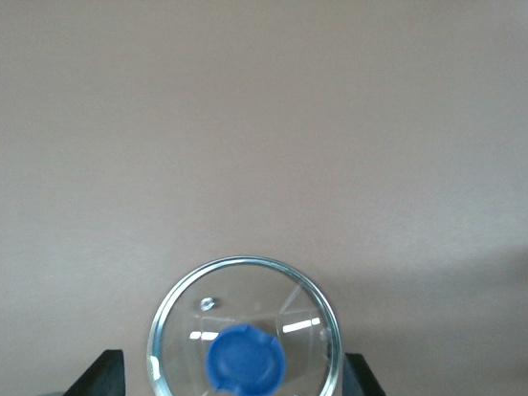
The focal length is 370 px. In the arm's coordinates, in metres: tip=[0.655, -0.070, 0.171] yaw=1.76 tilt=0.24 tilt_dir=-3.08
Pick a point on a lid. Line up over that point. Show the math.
Lid: at (245, 351)
Going straight down, the gripper lands at: (240, 338)
Error right in the picture ≈ 0.004 m
Error up in the picture ≈ -0.010 m
Picture right, in the arm's axes = (cos(yaw), sin(yaw)) = (cos(1.76), sin(1.76)) = (-0.188, 0.982)
Picture up, in the arm's axes = (-sin(yaw), cos(yaw)) = (-0.982, -0.188)
Move = error right * picture right + error up * picture up = 0.004 * (-0.188, 0.982) + (-0.010) * (-0.982, -0.188) = (0.009, 0.006) m
New position = tip + move = (0.655, -0.070) + (0.009, 0.006) = (0.664, -0.064) m
Distance to move = sqrt(0.009^2 + 0.006^2) = 0.011 m
Lined up before the move (within 0.02 m)? 0.011 < 0.02, so yes
